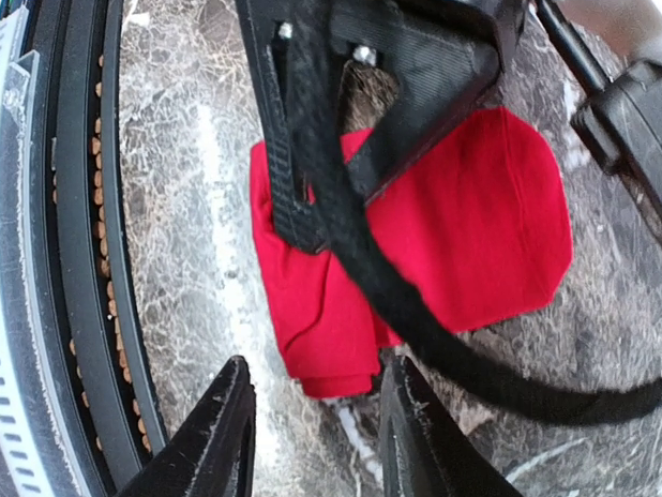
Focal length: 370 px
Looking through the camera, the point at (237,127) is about 13.8 cm away.
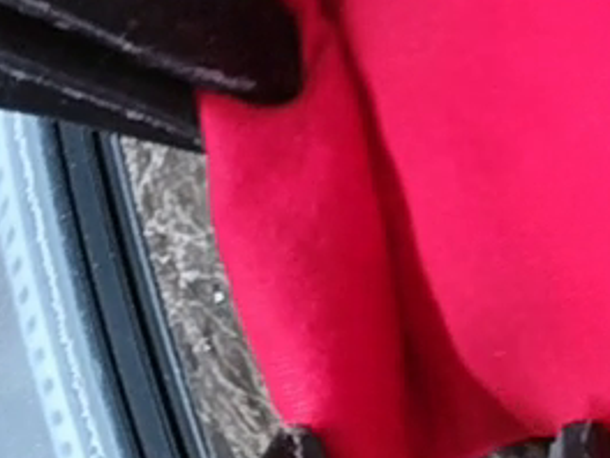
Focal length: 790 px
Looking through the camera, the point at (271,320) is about 10.1 cm away.
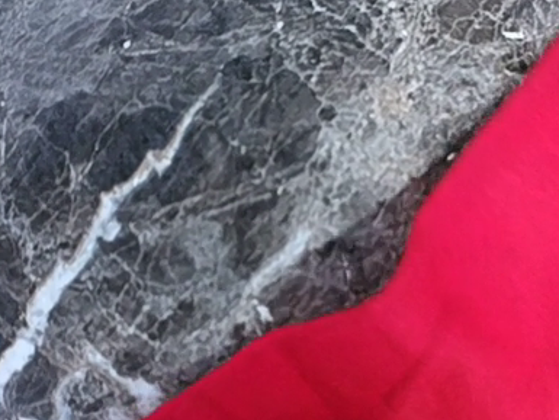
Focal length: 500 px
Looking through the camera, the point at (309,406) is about 9.6 cm away.
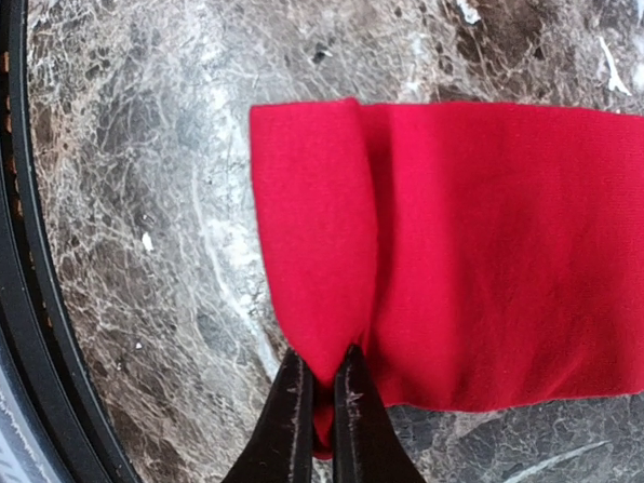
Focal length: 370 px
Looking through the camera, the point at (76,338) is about 10.6 cm away.
